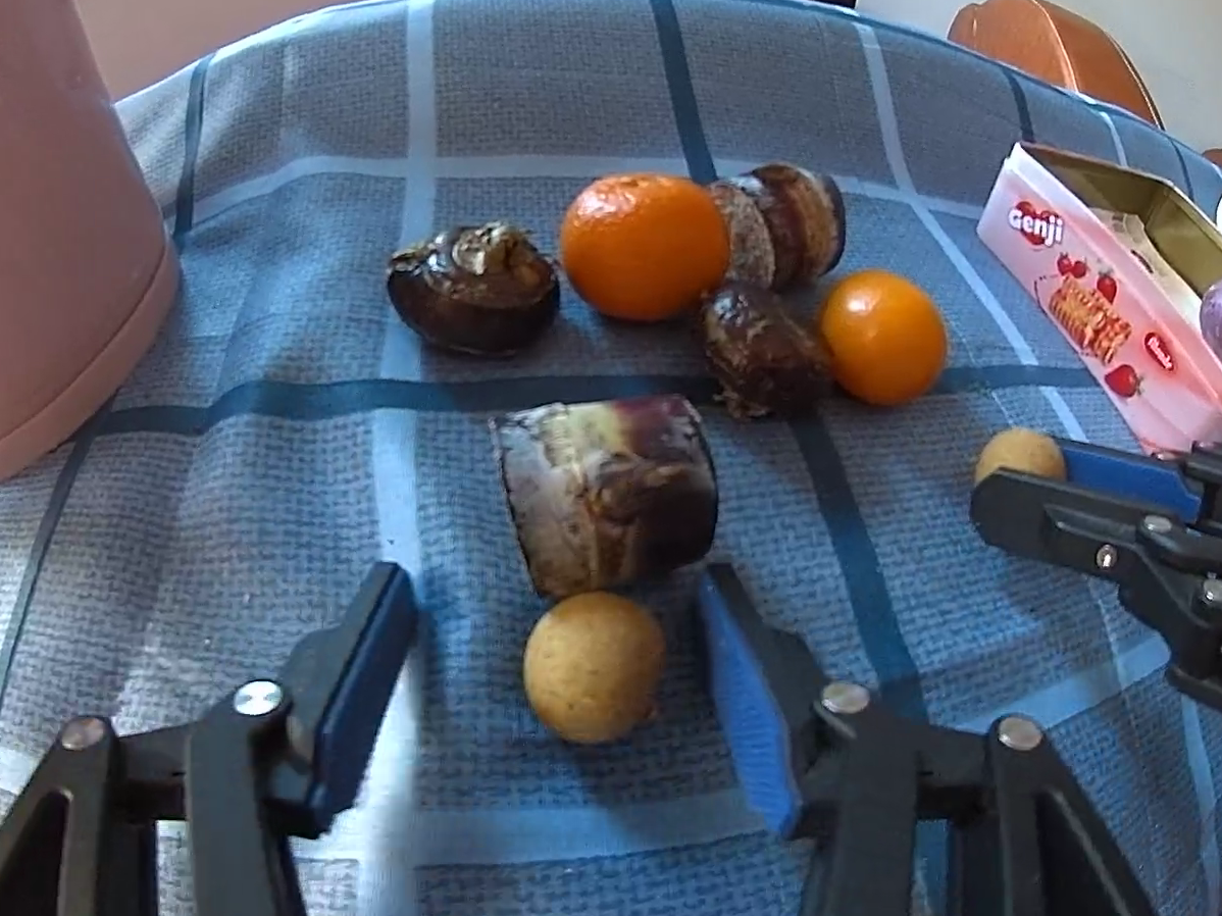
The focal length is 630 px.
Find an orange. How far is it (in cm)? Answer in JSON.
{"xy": [645, 239], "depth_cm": 15.3}
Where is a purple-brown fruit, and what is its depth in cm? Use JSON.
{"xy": [769, 363], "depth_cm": 14.0}
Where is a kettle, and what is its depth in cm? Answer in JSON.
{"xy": [44, 281], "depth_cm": 13.0}
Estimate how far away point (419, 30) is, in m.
0.21
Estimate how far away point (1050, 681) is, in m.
0.10
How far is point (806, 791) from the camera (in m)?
0.06
